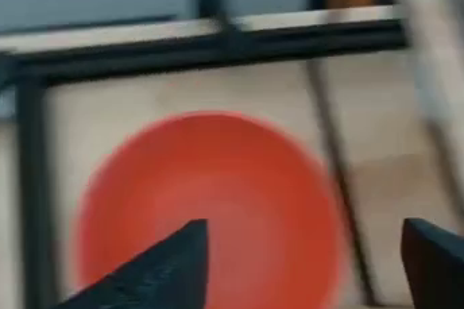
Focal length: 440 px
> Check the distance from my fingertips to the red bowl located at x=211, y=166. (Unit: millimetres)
Roughly 212 mm.
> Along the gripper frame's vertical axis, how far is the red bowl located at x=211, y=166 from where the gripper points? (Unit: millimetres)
Down 54 mm.
